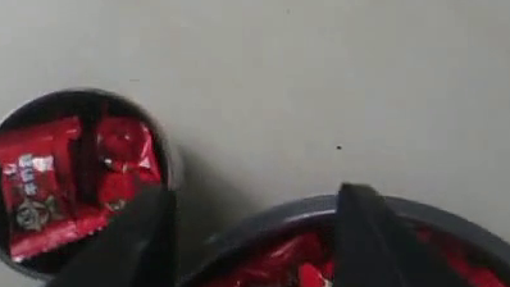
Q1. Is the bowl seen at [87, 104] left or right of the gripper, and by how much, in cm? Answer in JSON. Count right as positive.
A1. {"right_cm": -6.1}

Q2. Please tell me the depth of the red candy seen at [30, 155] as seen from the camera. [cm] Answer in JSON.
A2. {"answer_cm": 21.4}

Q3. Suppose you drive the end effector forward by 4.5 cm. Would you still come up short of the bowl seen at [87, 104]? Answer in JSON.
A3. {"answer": true}

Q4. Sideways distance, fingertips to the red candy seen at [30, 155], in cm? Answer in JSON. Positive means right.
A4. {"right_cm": -7.6}

